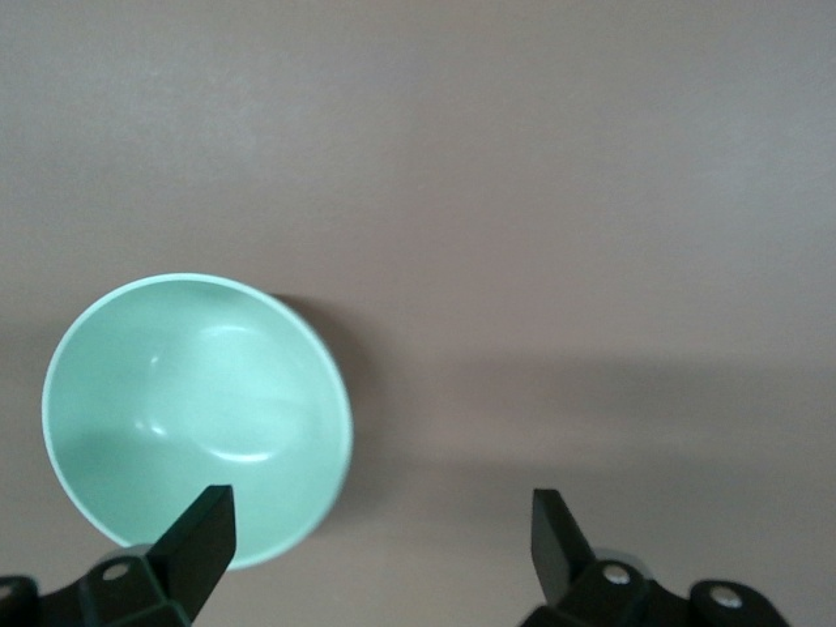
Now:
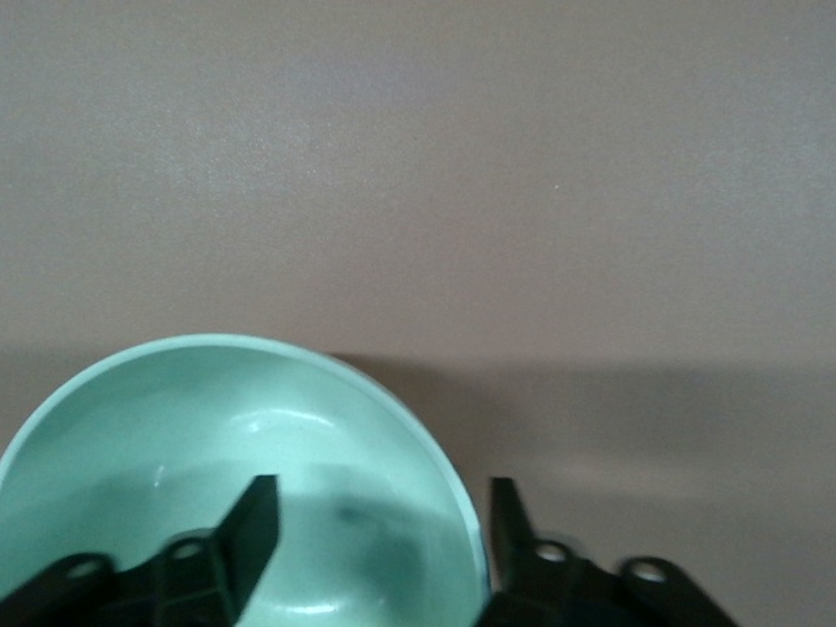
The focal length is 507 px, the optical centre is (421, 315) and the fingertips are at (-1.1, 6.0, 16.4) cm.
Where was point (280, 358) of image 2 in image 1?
[239, 292]
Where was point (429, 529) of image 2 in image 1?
[324, 418]
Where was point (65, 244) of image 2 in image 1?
[85, 212]
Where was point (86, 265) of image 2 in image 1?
[100, 227]
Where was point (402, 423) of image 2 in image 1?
[315, 352]
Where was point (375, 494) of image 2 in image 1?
[297, 388]
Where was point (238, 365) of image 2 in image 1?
[208, 292]
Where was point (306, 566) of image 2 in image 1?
[244, 431]
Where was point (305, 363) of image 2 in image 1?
[255, 299]
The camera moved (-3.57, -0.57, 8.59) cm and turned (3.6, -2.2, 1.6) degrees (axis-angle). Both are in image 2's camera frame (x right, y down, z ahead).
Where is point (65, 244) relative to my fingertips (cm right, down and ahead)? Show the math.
In image 1: (85, 212)
Lens distortion: small
Without the rotation = (85, 212) rotated by (-3.6, 2.2, -1.6) degrees = (113, 256)
Disparity in x = 113 − 65 = 48 px
Pixels from centre = 113 − 421 = -308 px
Depth = (focal length × move right − pixels from centre × move ahead) / disparity = (507 × (-3.57) − (-308) × 8.59) / 48 = (-1809.99 − (-2645.72)) / 48 = 835.73 / 48 = 17.4 cm
Right of the camera = (x − centre x) × depth / focal length = (65 − 421) × 17.4 / 507 = -12.2 cm
Down from the camera = (y − centre y) × depth / focal length = (244 − 315) × 17.4 / 507 = -2.4 cm
Offset = (right, down, depth) − fingertips = (-12.2, -2.4, 17.4) − (-1.1, 6.0, 16.4) = (-11.1, -8.4, 1.0) cm
Between the fingers? no
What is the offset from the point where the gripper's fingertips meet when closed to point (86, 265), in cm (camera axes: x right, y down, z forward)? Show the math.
In image 1: (100, 227)
Lens distortion: small
Without the rotation = (100, 227) rotated by (-3.6, 2.2, -1.6) degrees = (127, 270)
Disparity in x = 127 − 86 = 41 px
Pixels from centre = 127 − 421 = -294 px
Depth = (focal length × move right − pixels from centre × move ahead) / disparity = (507 × (-3.57) − (-294) × 8.59) / 41 = (-1809.99 − (-2525.46)) / 41 = 715.47 / 41 = 17.5 cm
Right of the camera ≈ -11.7 cm
Down from the camera ≈ -1.7 cm
Offset = (right, down, depth) − fingertips = (-11.7, -1.7, 17.5) − (-1.1, 6.0, 16.4) = (-10.6, -7.7, 1.1) cm
Between the fingers? no
